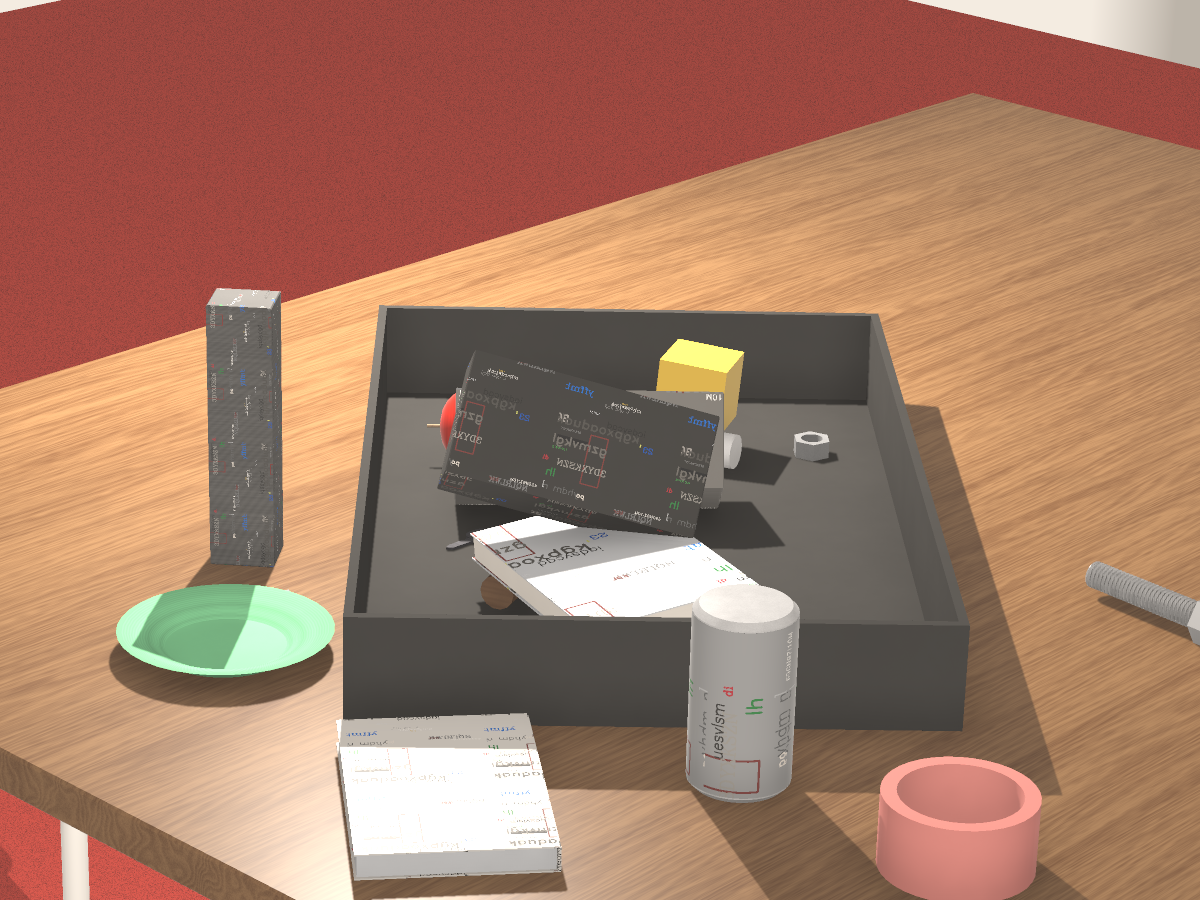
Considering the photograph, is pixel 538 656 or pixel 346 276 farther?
pixel 346 276

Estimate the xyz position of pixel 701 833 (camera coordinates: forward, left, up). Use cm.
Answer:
(205.8, -6.2, -23.2)

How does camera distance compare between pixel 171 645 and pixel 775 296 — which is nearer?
pixel 171 645

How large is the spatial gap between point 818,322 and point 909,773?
748 millimetres

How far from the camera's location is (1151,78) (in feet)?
23.505

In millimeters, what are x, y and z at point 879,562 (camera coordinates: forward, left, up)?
(2441, -201, -81)

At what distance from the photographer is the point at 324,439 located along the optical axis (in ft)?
8.677

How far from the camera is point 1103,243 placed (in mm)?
3153

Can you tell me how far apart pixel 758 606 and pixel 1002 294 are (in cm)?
99.9

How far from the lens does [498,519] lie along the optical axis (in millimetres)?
2497

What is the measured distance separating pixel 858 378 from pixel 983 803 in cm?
74.0

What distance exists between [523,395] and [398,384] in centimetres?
41.2

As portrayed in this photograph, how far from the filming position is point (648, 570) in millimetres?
2284

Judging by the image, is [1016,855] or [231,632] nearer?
[1016,855]

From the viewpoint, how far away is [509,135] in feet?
21.820

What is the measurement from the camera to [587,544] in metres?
2.329

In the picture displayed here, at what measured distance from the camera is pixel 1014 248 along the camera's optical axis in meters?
3.133

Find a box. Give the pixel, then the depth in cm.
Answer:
(577, 450), 233.2 cm
